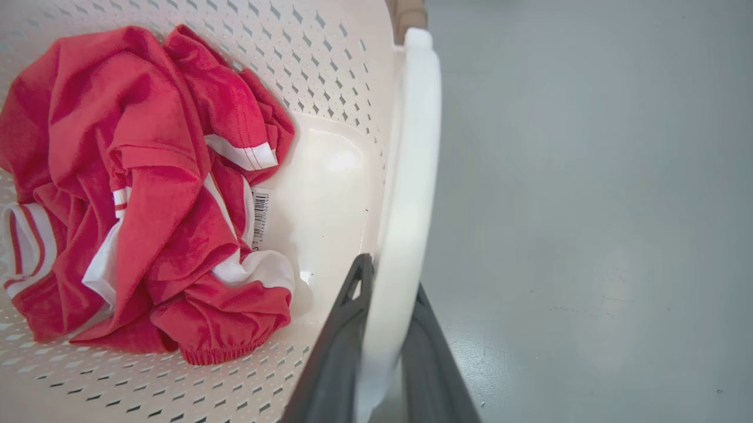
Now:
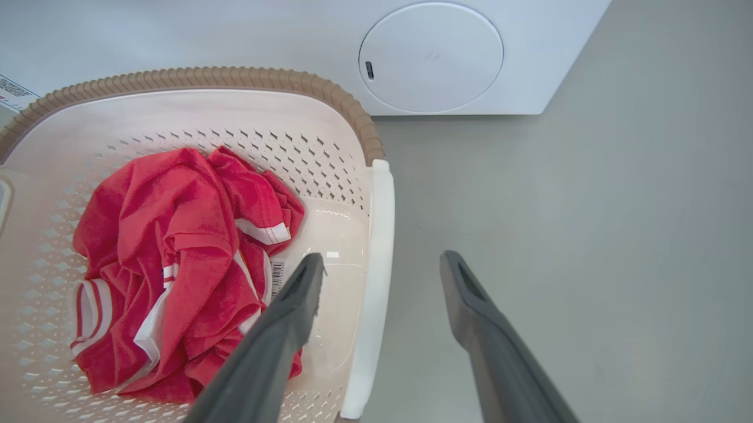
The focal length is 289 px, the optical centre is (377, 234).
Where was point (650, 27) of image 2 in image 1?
out of view
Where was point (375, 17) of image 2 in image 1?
out of view
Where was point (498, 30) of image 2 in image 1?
out of view
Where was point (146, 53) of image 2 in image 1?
out of view
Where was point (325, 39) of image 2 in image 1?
out of view
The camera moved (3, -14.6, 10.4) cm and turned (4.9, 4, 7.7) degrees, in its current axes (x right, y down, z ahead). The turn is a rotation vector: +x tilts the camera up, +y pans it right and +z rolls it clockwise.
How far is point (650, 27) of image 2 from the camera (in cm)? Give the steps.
Same point in image 1: out of view, so can't triangulate
Estimated depth ~ 29.5 cm
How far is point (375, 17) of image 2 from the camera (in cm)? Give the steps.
Same point in image 1: out of view, so can't triangulate
Estimated depth ~ 20.7 cm
